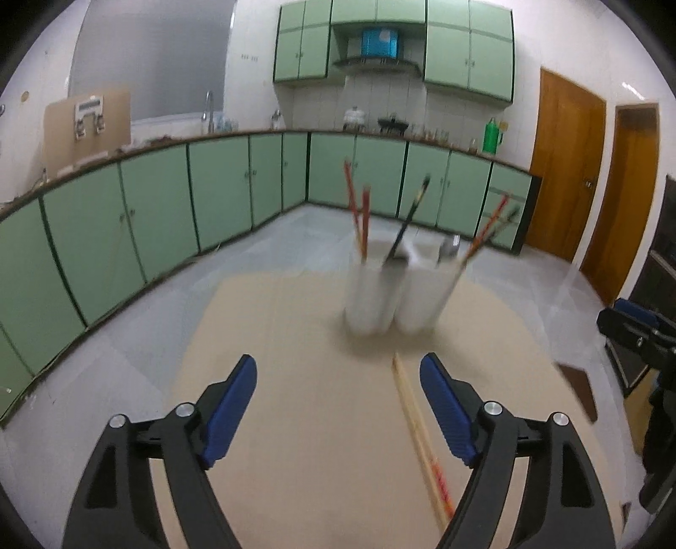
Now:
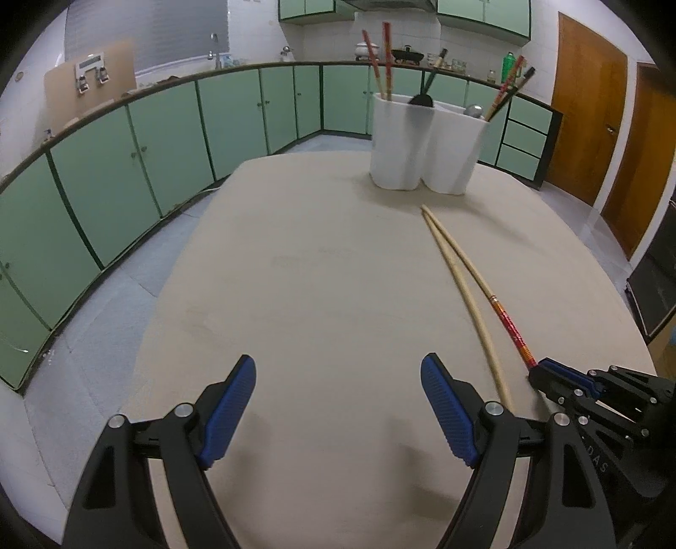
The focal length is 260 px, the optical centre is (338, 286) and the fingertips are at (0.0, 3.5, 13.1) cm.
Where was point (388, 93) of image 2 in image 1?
[364, 254]
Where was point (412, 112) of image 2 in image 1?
[386, 275]
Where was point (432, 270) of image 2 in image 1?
[392, 434]
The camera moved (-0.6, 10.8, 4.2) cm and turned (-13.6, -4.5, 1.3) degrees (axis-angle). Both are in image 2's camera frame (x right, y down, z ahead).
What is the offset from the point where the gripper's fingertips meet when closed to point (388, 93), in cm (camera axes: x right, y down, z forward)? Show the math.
Same point in image 1: (364, 254)
Lens distortion: too large to triangulate
Estimated depth ≈ 21.8 cm
Right of the camera ≈ 5.5 cm
Down from the camera ≈ -20.8 cm
From the fingertips = (right, down, depth) − fingertips = (5.5, -20.8, 21.8) − (0.0, 3.5, 13.1) = (5.5, -24.3, 8.7) cm
Between the fingers? no
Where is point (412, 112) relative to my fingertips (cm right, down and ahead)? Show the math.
Same point in image 1: (386, 275)
Lens distortion: too large to triangulate
Estimated depth ≈ 23.0 cm
Right of the camera ≈ 8.3 cm
Down from the camera ≈ -19.2 cm
From the fingertips = (right, down, depth) − fingertips = (8.3, -19.2, 23.0) − (0.0, 3.5, 13.1) = (8.3, -22.7, 9.9) cm
Between the fingers? no
